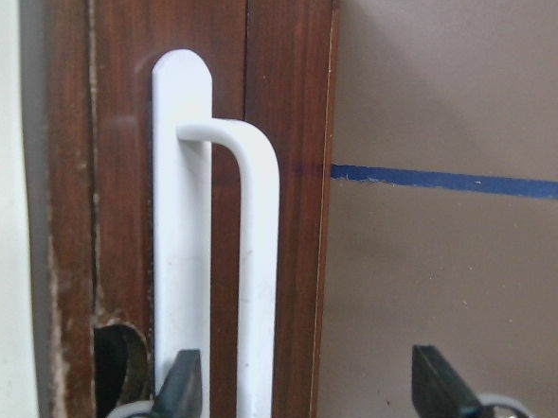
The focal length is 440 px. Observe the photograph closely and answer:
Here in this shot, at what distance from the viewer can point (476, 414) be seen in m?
0.112

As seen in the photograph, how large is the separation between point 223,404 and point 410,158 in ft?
0.577

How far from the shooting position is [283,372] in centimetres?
25.5

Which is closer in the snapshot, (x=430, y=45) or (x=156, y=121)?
(x=156, y=121)

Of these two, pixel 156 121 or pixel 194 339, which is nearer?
pixel 156 121

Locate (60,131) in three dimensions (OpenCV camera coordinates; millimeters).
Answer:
(-54, -19, 107)

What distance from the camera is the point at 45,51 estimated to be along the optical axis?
10.2 centimetres

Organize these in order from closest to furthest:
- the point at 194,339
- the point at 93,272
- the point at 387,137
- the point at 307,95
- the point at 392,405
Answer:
the point at 93,272, the point at 194,339, the point at 307,95, the point at 387,137, the point at 392,405

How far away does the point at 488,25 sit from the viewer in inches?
9.59

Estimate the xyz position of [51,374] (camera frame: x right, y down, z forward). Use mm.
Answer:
(-59, 43, 113)

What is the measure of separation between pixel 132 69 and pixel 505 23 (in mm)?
211

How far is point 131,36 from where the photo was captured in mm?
122

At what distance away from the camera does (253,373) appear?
0.456 feet

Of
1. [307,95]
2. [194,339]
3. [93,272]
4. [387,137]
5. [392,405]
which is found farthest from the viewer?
[392,405]

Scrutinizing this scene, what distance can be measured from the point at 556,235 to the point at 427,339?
0.317 ft

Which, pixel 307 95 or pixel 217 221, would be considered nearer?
pixel 217 221

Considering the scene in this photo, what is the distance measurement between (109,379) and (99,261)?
39mm

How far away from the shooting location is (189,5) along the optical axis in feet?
0.470

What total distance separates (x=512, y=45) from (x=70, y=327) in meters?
0.251

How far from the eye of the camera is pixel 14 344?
10.8cm

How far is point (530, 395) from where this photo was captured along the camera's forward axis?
10.14 inches

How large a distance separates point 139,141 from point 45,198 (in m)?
0.033

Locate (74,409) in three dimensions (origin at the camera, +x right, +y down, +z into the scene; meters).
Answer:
(-0.055, 0.054, 0.118)
